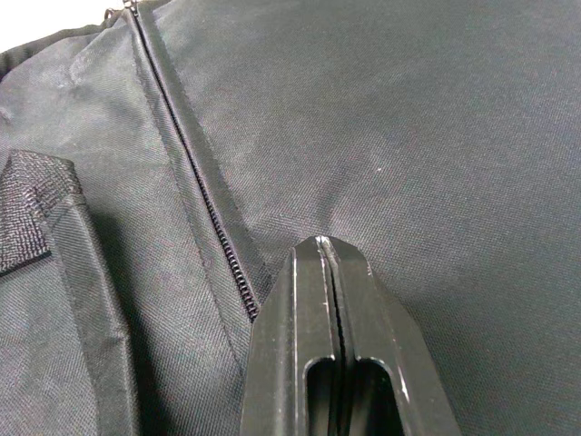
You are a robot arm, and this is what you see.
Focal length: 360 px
Query: I need to know: is the spot at pixel (167, 403) over 60 mm from the camera? Format: JSON
Result: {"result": true}
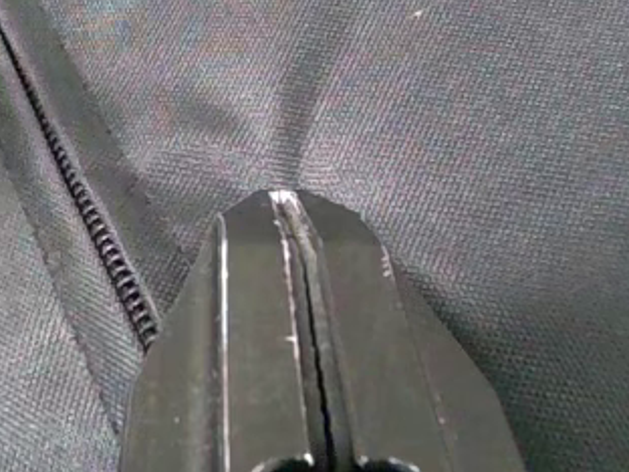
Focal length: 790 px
Query: I need to know: is the spot at pixel (259, 420) over 29 mm from the camera? Format: JSON
Result: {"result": true}
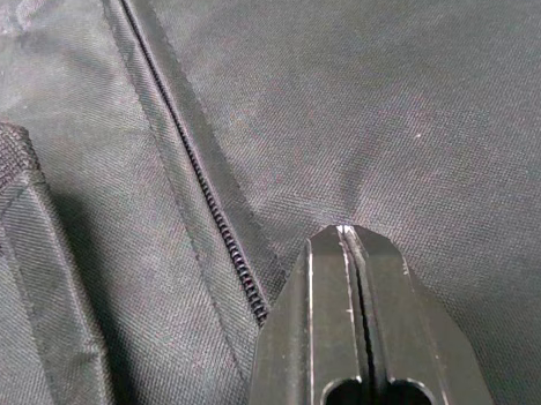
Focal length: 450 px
Query: I need to know: is the spot at pixel (377, 37) over 63 mm from the camera? Format: JSON
Result: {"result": true}
